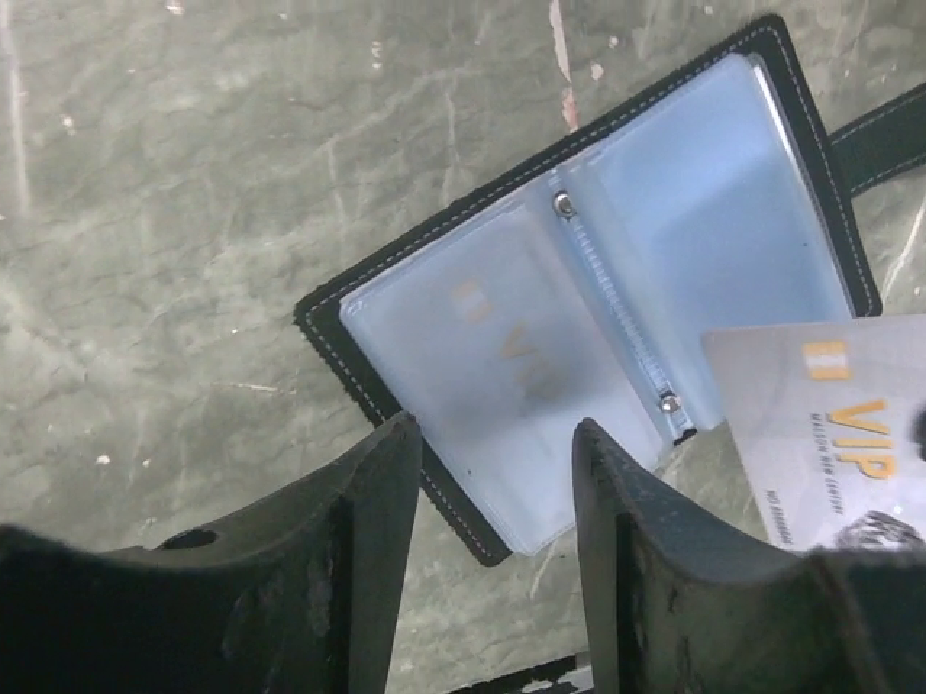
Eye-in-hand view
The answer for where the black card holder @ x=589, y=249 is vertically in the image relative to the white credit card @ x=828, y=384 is up.
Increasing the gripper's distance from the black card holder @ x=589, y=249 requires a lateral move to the left.
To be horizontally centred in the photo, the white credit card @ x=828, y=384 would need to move left.
